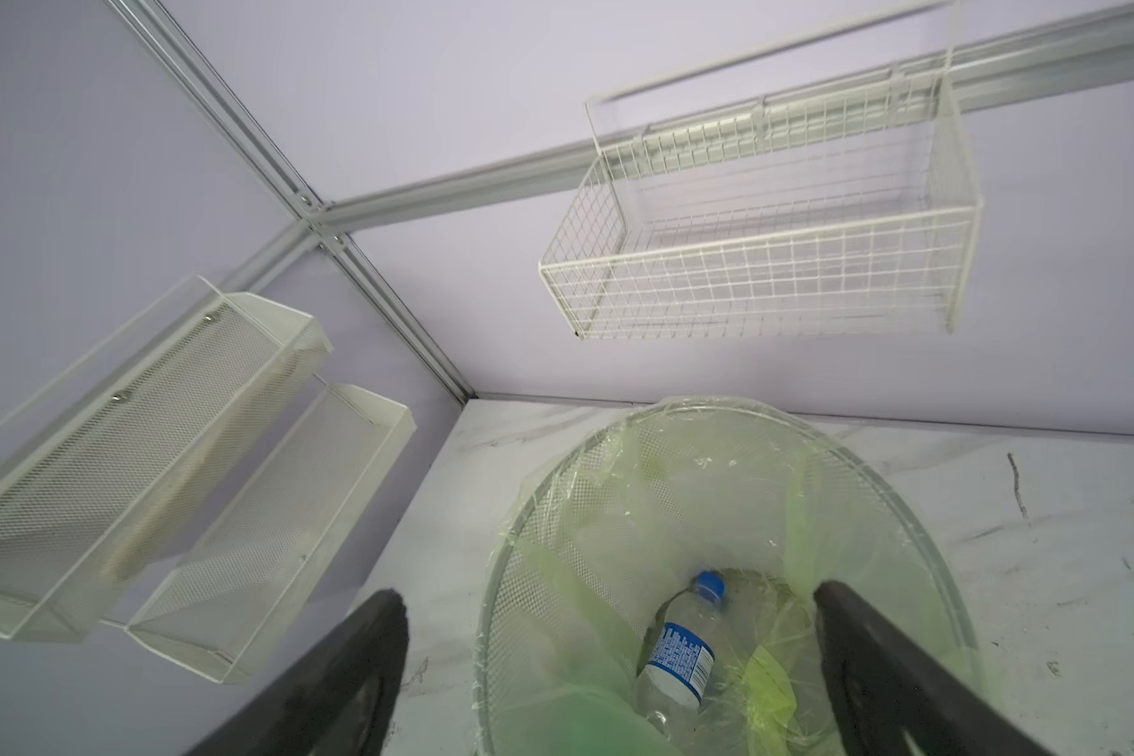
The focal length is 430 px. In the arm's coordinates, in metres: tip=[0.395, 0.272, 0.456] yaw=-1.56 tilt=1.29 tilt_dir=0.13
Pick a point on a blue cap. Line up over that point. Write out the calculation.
Blue cap: pixel (708, 584)
Spot straight below the gripper: below the image
Gap right in the image ≈ -0.034 m
Gap up in the image ≈ 0.147 m
Image right, in the arm's axes = (cos(yaw), sin(yaw)) = (cos(-1.56), sin(-1.56)) = (0.011, -1.000)
Image up, in the arm's axes = (-sin(yaw), cos(yaw)) = (1.000, 0.011)
Move = gap right · image right + gap up · image up = -0.034 · (0.011, -1.000) + 0.147 · (1.000, 0.011) = (0.147, 0.036) m
New position = tip + move = (0.395, 0.272) + (0.147, 0.036) = (0.542, 0.308) m
Length of the move = √(0.147² + 0.036²) = 0.151 m
Lined up already (within 0.02 m)? 0.151 ≥ 0.02, so no
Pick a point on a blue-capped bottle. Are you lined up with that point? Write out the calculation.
Blue-capped bottle: pixel (674, 677)
Spot straight below the gripper: below the image
Gap right in the image ≈ -0.082 m
Gap up in the image ≈ 0.068 m
Image right, in the arm's axes = (cos(yaw), sin(yaw)) = (cos(-1.56), sin(-1.56)) = (0.011, -1.000)
Image up, in the arm's axes = (-sin(yaw), cos(yaw)) = (1.000, 0.011)
Move = gap right · image right + gap up · image up = -0.082 · (0.011, -1.000) + 0.068 · (1.000, 0.011) = (0.067, 0.083) m
New position = tip + move = (0.395, 0.272) + (0.067, 0.083) = (0.462, 0.355) m
Length of the move = √(0.067² + 0.083²) = 0.107 m
Lined up (within 0.02 m)? 0.107 ≥ 0.02, so no
